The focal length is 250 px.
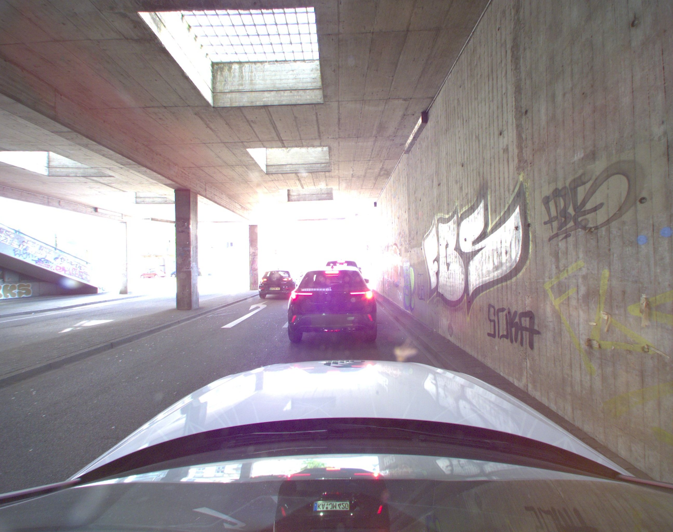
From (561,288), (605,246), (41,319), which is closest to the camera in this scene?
(605,246)

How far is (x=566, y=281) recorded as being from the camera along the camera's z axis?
7.52 feet

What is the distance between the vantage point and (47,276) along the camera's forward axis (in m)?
13.7

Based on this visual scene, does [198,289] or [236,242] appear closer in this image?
[198,289]

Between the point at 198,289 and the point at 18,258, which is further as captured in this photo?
the point at 18,258

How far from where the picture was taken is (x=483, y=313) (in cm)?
364

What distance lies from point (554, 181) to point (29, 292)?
22.1 m

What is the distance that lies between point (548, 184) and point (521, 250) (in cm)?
72

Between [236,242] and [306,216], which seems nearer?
[306,216]

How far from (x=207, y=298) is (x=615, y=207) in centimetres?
1385

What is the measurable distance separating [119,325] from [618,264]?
351 inches

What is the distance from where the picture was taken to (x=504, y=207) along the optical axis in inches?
122

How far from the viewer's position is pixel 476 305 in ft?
12.5

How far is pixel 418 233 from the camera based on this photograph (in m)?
6.54

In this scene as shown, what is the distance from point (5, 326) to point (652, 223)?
1300cm

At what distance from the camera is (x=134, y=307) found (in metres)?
9.92

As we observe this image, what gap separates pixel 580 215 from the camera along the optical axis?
214cm

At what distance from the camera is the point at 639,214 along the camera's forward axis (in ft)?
5.70

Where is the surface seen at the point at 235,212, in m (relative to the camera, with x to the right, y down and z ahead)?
(-5.15, -2.52, 12.27)

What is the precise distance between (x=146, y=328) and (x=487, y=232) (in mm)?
7266

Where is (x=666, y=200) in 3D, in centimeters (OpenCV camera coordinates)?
(205, -40, 159)

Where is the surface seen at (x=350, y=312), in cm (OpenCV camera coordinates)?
(19, 91, 485)

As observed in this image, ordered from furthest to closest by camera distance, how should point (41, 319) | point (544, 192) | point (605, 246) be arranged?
point (41, 319) > point (544, 192) > point (605, 246)
